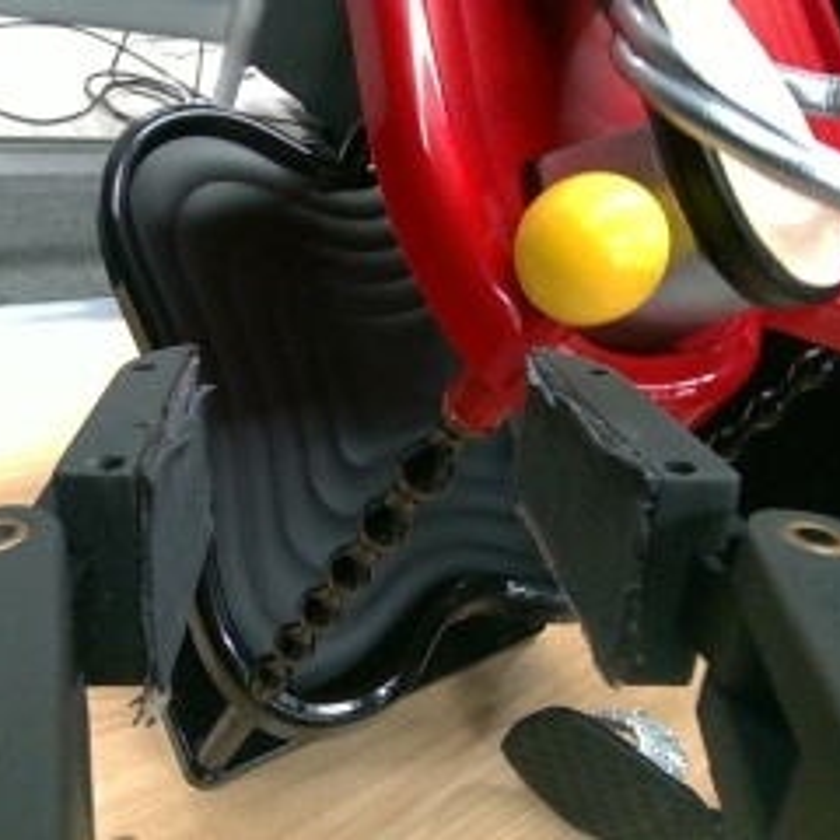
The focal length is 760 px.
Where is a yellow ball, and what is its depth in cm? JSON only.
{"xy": [596, 229], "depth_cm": 15.2}
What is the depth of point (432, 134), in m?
0.176
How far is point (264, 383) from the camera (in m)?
0.369
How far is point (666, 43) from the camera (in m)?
0.139
